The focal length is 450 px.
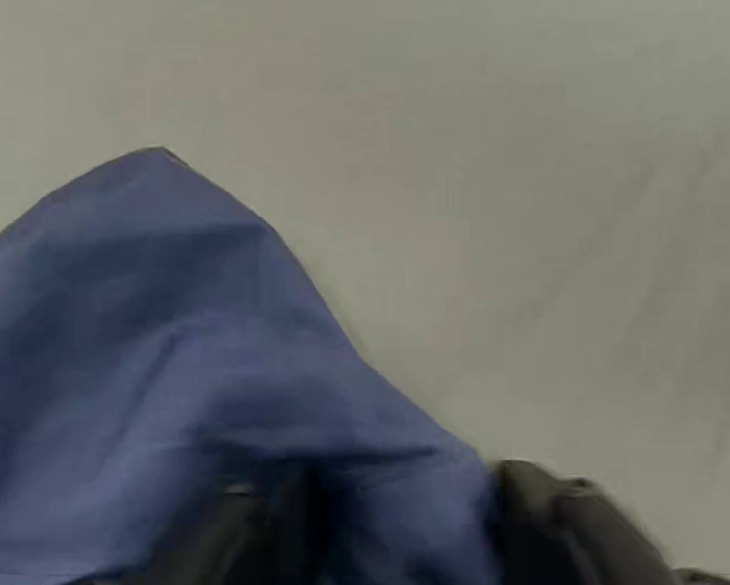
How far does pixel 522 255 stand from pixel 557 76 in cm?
11.3

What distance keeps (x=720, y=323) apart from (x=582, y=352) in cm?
5.8

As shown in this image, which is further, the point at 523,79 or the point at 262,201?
the point at 523,79

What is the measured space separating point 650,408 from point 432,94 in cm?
15.0

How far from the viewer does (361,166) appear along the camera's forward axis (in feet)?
0.531

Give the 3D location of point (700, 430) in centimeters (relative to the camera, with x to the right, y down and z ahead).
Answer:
(10.1, 4.4, 11.0)

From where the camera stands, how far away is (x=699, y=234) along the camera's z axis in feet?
0.471

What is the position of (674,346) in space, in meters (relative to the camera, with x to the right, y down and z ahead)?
(0.099, 0.019, 0.123)

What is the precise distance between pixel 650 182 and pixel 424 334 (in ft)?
0.381

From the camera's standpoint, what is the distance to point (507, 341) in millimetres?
128

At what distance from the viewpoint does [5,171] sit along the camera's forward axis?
0.569ft

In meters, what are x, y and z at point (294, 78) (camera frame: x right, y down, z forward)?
(-0.033, -0.097, 0.190)

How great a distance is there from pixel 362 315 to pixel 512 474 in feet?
0.202

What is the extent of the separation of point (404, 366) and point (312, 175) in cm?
7.8

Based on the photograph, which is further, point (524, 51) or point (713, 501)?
point (524, 51)

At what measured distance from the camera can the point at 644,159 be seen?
162 millimetres

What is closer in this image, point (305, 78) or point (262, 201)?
point (262, 201)

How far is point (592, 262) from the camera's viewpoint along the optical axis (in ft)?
0.458

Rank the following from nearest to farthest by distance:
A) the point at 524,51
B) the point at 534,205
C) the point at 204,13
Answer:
1. the point at 534,205
2. the point at 524,51
3. the point at 204,13

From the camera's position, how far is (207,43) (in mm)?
211

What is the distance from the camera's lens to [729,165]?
0.162 m

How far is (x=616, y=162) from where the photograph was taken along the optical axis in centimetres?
16.2

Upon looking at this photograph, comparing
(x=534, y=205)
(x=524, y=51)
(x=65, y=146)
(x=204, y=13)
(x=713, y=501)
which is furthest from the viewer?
(x=204, y=13)
